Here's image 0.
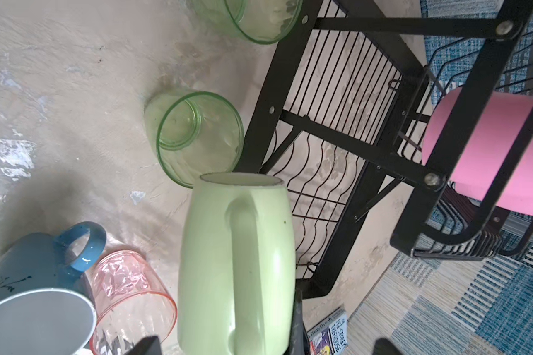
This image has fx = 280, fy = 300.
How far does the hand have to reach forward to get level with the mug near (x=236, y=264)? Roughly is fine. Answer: 5 cm.
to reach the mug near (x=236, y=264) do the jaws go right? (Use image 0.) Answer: Nope
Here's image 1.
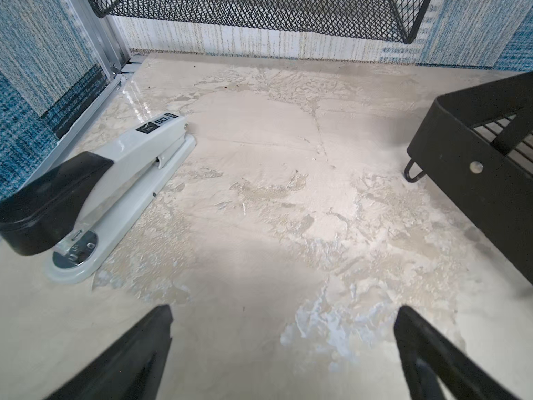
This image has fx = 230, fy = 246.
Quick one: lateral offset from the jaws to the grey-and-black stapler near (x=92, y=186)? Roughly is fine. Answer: From here, 13 cm to the left.
